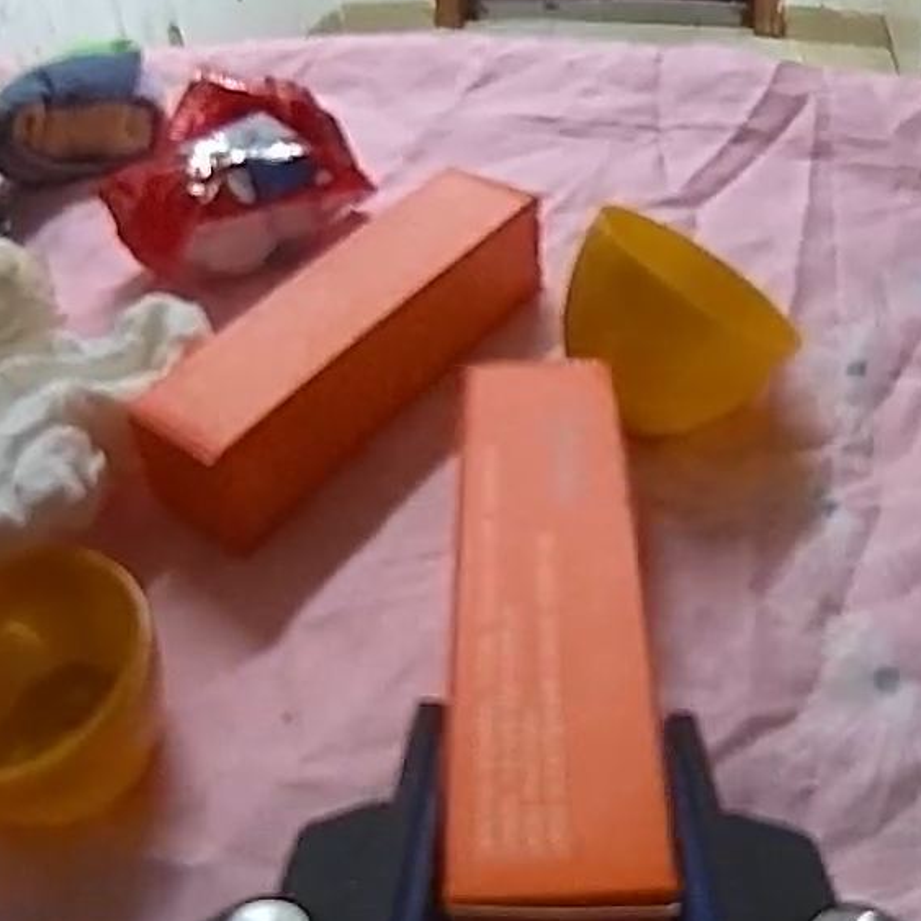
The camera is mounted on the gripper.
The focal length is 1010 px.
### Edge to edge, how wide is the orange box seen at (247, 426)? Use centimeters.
Roughly 3.2 centimeters.

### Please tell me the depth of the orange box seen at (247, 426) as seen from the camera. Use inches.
Around 6.0 inches.

